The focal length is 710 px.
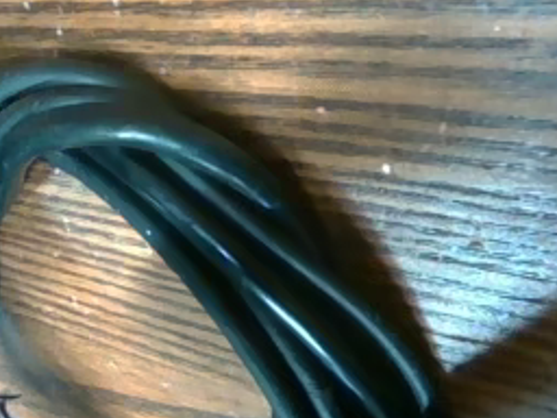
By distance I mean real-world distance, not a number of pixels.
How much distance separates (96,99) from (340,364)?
50 mm

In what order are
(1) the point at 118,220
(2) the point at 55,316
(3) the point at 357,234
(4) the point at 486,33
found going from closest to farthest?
(4) the point at 486,33 < (3) the point at 357,234 < (1) the point at 118,220 < (2) the point at 55,316

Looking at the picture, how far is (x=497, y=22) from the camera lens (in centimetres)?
7.0

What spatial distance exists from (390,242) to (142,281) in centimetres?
4.9

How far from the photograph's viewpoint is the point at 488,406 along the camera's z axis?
95mm

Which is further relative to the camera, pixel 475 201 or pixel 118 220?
pixel 118 220

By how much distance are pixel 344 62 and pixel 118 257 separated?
5.8cm

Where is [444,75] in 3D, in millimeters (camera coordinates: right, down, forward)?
(17, -14, 75)

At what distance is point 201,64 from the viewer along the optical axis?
0.297ft

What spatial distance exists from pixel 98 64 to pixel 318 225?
0.04m

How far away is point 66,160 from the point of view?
105 millimetres

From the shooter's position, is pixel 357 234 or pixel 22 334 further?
pixel 22 334

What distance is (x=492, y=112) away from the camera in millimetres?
75

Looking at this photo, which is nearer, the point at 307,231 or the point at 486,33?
the point at 486,33

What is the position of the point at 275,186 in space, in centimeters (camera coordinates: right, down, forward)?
(-0.1, -0.3, 9.1)

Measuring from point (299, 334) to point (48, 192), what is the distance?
0.05m

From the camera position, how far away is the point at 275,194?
0.299ft

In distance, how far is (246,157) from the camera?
9.1 cm

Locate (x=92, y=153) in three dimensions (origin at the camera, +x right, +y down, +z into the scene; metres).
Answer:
(-0.028, -0.008, 0.103)

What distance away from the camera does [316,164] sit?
89mm

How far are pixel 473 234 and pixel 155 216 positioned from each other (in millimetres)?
43

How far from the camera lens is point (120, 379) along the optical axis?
140 millimetres

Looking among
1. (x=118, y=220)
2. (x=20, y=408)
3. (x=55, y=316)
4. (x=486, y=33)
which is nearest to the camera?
(x=486, y=33)
